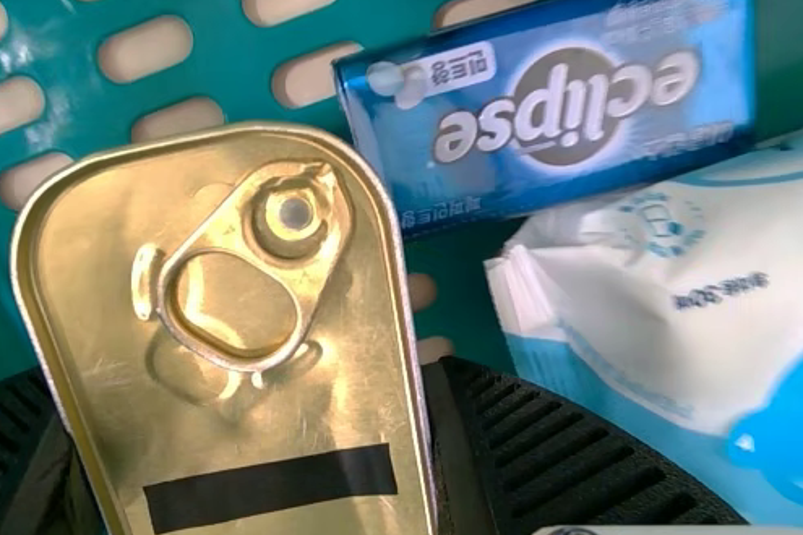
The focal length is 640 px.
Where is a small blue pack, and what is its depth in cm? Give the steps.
Pixel: (614, 86)
Endpoints: (537, 2), (588, 194)
Size in pixels = √((588 − 537)² + (194 − 2)²) = 199 px
True size ≈ 3.7 cm
Depth = focal length × true size ÷ size in pixels = 640 × 3.7 ÷ 199 = 11.9 cm
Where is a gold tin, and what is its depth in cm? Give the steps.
Pixel: (210, 289)
Endpoints: (73, 433), (420, 383)
Size in pixels = √((420 − 73)² + (433 − 383)²) = 351 px
True size ≈ 5.6 cm
Depth = focal length × true size ÷ size in pixels = 640 × 5.6 ÷ 351 = 10.2 cm
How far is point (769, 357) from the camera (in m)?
0.106
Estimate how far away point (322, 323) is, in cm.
10.1
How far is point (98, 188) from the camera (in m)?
0.095
